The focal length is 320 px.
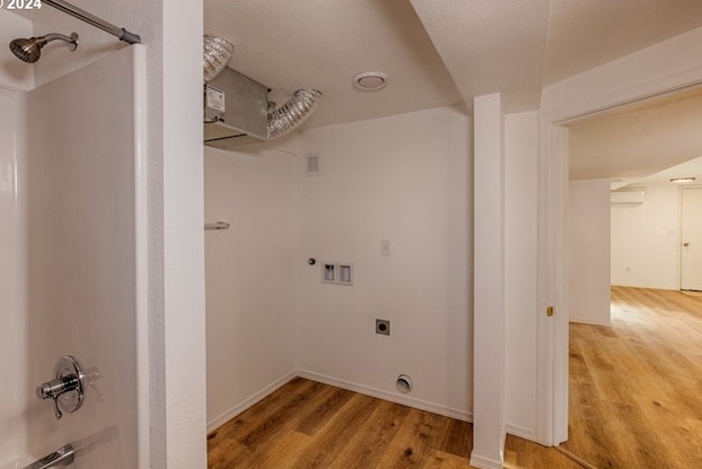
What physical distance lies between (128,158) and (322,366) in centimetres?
240

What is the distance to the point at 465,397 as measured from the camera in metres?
2.26

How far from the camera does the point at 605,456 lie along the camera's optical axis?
1.93m

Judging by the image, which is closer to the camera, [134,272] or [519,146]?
[134,272]

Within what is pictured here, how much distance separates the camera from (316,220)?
281cm

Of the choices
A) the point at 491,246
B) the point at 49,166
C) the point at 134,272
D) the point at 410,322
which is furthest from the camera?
the point at 410,322

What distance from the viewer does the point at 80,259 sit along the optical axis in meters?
1.00

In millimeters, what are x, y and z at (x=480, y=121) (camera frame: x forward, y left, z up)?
(1806, -720, 629)

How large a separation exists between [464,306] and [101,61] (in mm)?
2250

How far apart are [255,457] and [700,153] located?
16.0 feet

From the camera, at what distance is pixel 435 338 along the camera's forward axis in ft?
7.77

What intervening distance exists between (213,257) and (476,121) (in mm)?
1838

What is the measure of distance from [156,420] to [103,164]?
0.72 meters

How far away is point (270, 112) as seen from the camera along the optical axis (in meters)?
2.11

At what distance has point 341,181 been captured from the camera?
269cm

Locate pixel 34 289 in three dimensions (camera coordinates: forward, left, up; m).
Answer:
(1.21, 1.20, -0.21)

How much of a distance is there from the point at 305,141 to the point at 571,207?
4228 millimetres

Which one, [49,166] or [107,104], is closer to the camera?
[107,104]

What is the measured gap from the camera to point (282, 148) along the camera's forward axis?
2.71 m

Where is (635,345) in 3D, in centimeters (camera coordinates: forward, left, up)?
(365, -320, -124)

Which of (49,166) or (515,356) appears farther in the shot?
(515,356)

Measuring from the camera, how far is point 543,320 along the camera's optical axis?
6.54ft

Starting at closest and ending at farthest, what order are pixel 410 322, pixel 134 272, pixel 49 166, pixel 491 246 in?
pixel 134 272 < pixel 49 166 < pixel 491 246 < pixel 410 322
